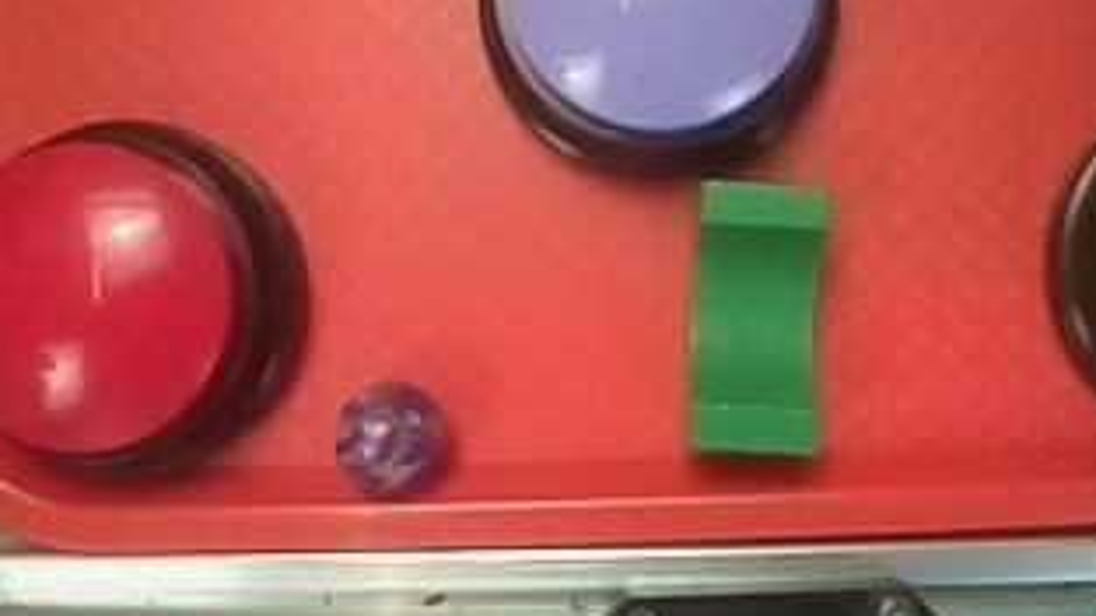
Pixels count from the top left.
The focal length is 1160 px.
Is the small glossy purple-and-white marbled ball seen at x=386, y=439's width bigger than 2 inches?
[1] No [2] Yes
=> [1]
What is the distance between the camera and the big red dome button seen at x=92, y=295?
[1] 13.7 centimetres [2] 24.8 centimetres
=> [2]
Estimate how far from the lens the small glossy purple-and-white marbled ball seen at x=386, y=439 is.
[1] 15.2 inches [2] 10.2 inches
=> [2]
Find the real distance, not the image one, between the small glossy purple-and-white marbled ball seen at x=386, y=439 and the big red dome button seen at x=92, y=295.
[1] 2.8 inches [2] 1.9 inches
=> [1]
